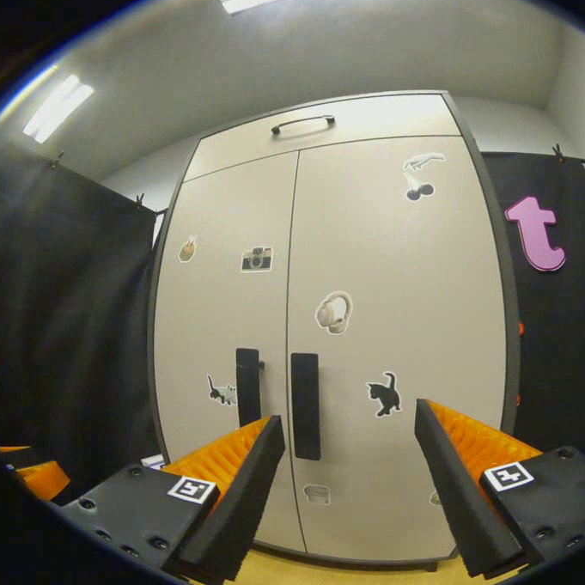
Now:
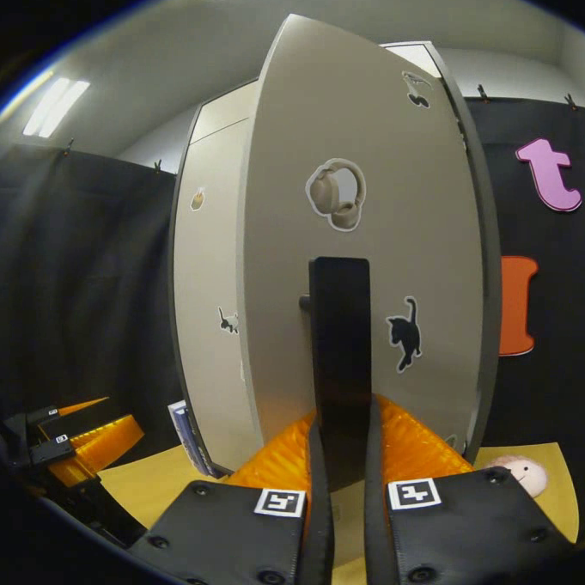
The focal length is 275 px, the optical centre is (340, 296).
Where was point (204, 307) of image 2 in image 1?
[190, 370]
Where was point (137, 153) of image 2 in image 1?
[120, 181]
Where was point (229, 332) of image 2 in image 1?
[220, 402]
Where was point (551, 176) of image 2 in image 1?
[538, 236]
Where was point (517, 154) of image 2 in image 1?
[507, 214]
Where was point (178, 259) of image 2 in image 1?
[160, 313]
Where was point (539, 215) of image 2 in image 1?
[526, 276]
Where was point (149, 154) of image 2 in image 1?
[132, 184]
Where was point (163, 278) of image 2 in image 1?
[134, 321]
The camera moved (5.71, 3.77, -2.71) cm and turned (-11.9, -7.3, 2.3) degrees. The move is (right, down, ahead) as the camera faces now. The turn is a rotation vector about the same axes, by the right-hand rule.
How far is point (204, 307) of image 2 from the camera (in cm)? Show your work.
In image 1: (190, 370)
Lens distortion: too large to triangulate
Estimated depth ≈ 43.9 cm
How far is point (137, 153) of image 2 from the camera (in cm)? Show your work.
In image 1: (120, 181)
Lens distortion: too large to triangulate
Estimated depth ≈ 148.4 cm
